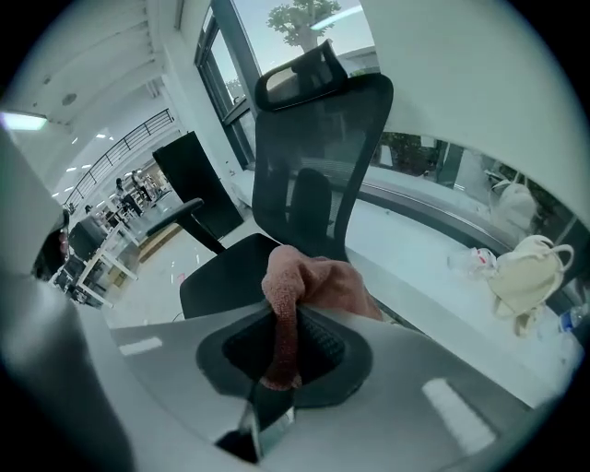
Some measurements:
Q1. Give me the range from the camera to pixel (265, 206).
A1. Close to 568 mm.

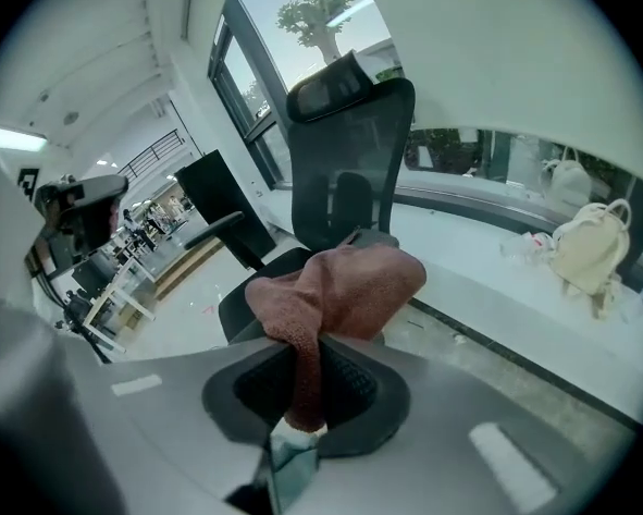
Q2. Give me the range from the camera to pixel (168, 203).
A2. Close to 4256 mm.

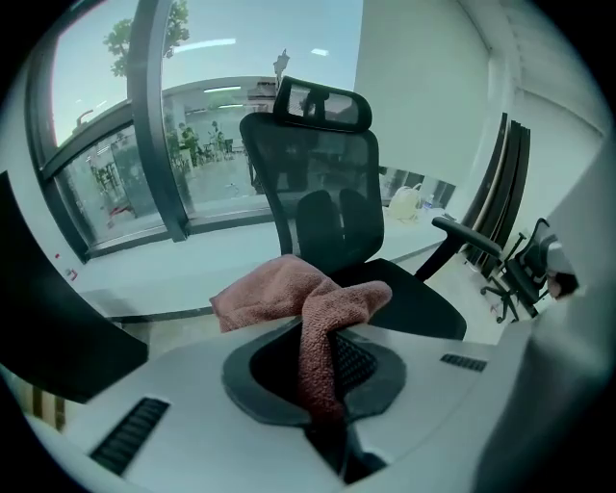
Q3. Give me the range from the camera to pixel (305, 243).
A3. Close to 440 mm.

